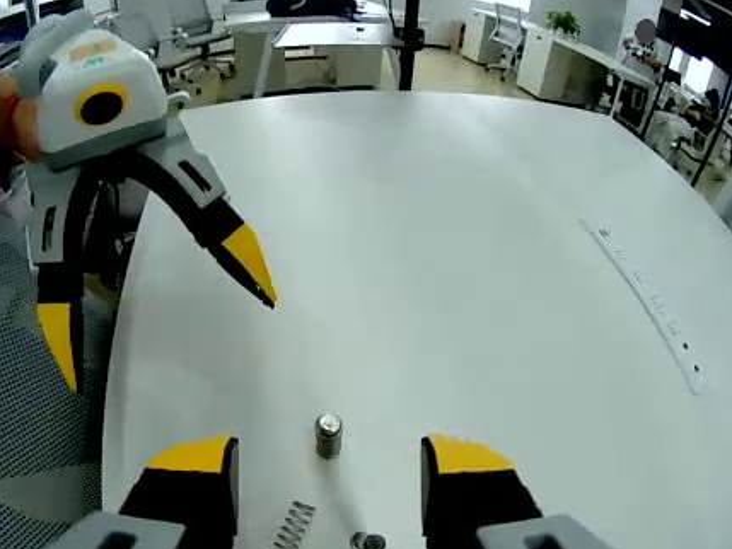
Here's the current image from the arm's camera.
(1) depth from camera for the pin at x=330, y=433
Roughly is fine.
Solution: 192mm from the camera.
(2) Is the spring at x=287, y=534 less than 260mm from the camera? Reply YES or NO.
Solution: YES
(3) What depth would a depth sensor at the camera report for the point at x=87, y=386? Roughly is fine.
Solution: Maybe 230mm.
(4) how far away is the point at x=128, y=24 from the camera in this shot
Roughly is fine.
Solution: Roughly 1990mm.
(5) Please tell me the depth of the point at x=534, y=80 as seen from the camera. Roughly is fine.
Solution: Roughly 3115mm.
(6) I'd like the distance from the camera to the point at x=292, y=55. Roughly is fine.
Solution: It's 3582mm away.
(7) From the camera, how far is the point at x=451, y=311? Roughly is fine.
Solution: 321mm.
